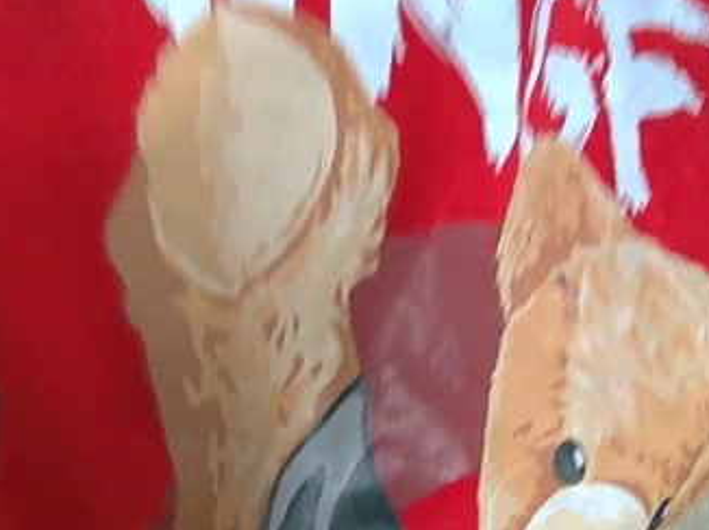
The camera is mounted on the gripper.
Query: Pick the farther one: the point at (446,383) or the point at (70,289). Format: JSON
Result: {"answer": "point at (446,383)"}
Query: How far from the camera would you say the point at (694,5) is? Measure in millimeters. Format: JSON
Result: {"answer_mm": 210}
Query: Between the point at (370,294) and the point at (640,242), which is at greater depth? Format: JSON
Result: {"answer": "point at (640,242)"}
Query: what is distance of the point at (325,431) to the camera
Measure in millimeters. Format: JSON
Result: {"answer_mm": 119}
